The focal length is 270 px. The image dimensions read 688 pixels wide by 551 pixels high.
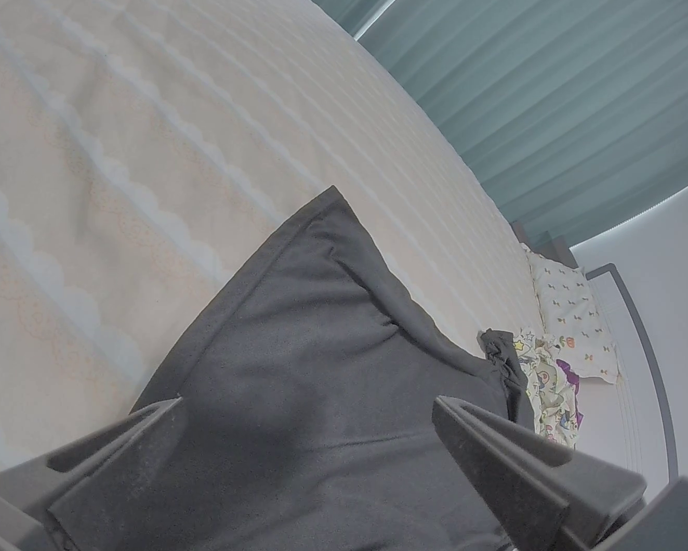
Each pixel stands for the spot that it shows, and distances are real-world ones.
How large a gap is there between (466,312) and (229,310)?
1.227 feet

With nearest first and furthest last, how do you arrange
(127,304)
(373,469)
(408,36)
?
(127,304) → (373,469) → (408,36)

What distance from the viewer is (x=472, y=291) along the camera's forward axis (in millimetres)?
477

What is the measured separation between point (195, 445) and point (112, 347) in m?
0.07

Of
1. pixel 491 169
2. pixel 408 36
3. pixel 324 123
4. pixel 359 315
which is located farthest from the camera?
pixel 491 169

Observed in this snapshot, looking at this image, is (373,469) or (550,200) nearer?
(373,469)

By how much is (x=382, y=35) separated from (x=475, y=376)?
152.5cm

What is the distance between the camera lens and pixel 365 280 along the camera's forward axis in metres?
0.24

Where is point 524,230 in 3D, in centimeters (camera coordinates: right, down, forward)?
(118.7, -28.4, 160.3)

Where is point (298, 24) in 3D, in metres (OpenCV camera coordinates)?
(-0.093, -0.631, 0.516)

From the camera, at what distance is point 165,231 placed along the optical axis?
0.14 m

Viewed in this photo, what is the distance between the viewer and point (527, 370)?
19.13 inches

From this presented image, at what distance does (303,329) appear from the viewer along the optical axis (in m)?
0.19

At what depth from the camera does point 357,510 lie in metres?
0.15

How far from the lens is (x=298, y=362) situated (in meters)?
0.17

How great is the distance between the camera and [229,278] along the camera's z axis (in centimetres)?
16.4

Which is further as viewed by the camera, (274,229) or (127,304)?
(274,229)

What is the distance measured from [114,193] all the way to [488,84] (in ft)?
5.26

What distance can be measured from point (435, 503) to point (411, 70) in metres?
1.61

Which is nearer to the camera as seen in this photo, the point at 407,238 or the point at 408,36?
the point at 407,238

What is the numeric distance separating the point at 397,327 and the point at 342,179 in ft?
0.58

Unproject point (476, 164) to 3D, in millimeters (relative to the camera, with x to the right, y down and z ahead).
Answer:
(773, -627, 1421)

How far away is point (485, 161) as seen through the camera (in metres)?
1.39
